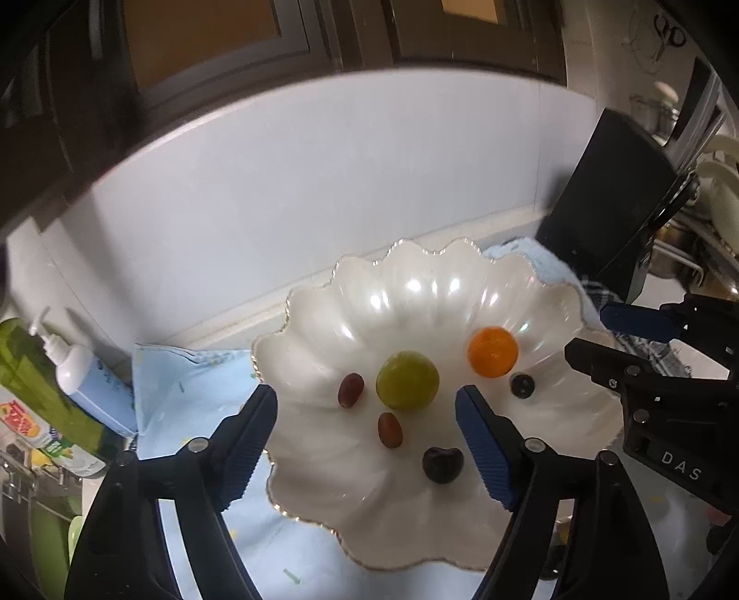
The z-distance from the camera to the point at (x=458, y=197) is 0.293 meters.
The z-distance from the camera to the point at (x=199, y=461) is 0.063 meters.
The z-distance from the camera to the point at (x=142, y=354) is 0.235 meters.
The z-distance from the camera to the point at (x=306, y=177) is 0.221 meters.
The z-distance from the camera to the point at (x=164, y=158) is 0.157 meters.
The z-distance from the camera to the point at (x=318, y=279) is 0.293 meters.
